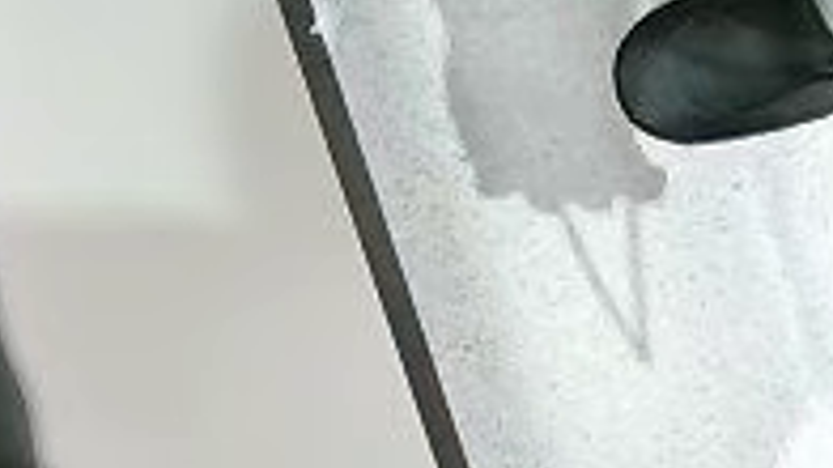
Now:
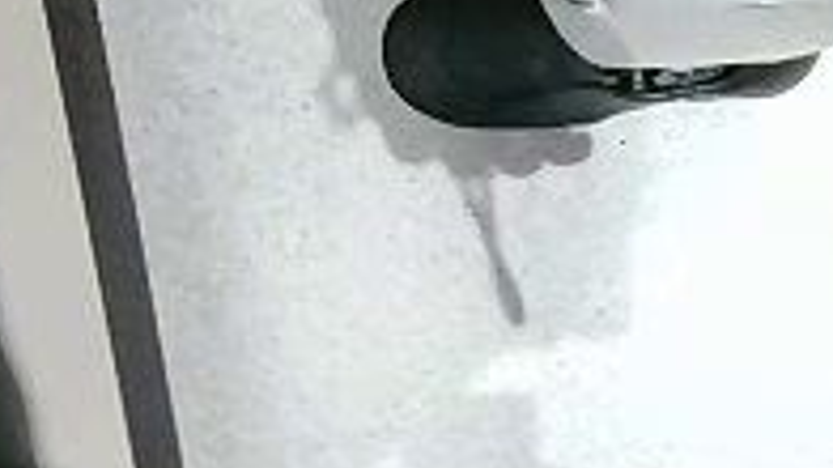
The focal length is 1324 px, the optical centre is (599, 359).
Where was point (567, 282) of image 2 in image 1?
[826, 280]
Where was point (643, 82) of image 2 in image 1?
out of view
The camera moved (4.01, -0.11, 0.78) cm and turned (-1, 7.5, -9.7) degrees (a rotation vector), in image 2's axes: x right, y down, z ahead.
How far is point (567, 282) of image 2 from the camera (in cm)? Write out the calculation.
Same point in image 1: (826, 280)
Lens distortion: small
Without the rotation = (826, 280) rotated by (1, -7.5, 9.7) degrees = (663, 283)
Parallax in x = 663 - 567 = 96 px
Pixels from centre = 663 - 599 = 64 px
Depth = (focal length * move right - pixels from centre * move ahead) / parallax = (1324 * 4.01 - 64 * 0.78) / 96 = (5309.24 - 49.92) / 96 = 5259.32 / 96 = 54.8 cm
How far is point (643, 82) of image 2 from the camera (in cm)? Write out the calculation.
Same point in image 1: out of view, so can't triangulate
Depth ~ 50.1 cm
